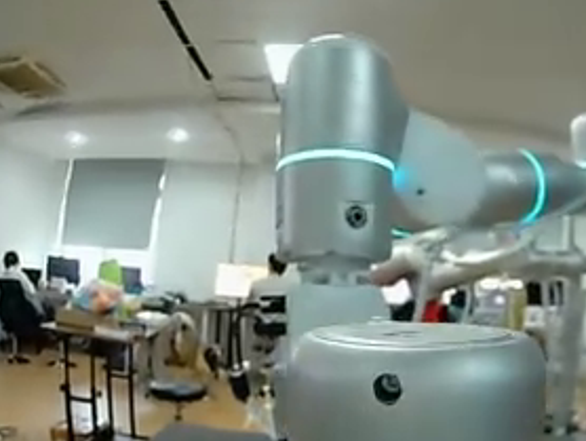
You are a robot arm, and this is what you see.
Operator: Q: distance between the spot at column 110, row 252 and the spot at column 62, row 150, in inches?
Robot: Approx. 59.1in.
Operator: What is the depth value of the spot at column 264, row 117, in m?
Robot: Approx. 4.147m.
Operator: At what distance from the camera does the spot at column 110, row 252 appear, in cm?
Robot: Approx. 481.6cm.
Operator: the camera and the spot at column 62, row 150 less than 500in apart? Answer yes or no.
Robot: Yes.
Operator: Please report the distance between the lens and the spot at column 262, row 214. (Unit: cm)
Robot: Approx. 485.3cm.
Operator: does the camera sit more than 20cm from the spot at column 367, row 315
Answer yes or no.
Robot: Yes.
